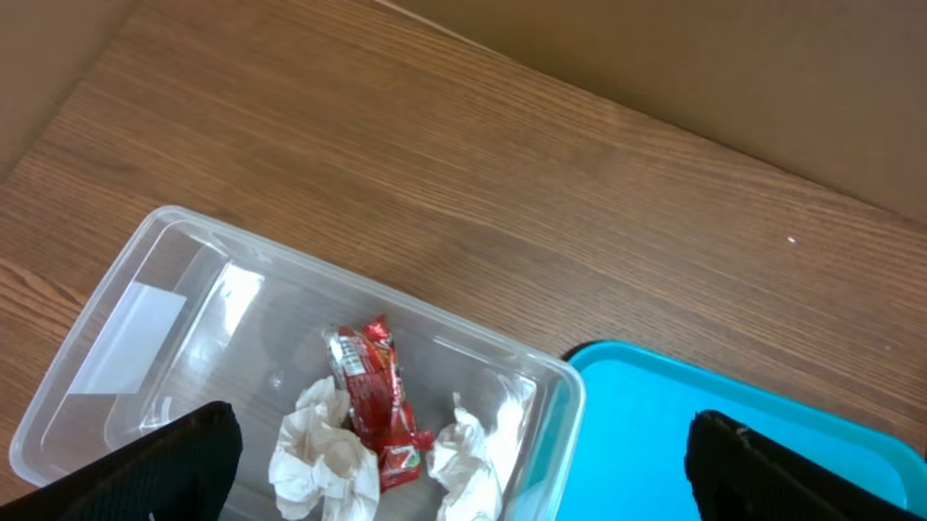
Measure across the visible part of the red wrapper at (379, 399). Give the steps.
True span ≈ 12.2 cm
Edges: (350, 327), (413, 480)
Span in the image = sqrt((413 - 350)^2 + (480 - 327)^2) = 165 px
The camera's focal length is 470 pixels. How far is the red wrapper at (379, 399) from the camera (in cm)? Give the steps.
Distance from the camera = focal length * true span / span in the image = 470 * 12.2 / 165 = 34.8 cm
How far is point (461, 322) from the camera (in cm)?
30.2
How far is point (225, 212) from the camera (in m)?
0.431
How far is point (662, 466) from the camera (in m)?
0.377
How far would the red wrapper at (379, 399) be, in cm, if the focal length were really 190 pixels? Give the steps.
Distance from the camera = focal length * true span / span in the image = 190 * 12.2 / 165 = 14.0 cm
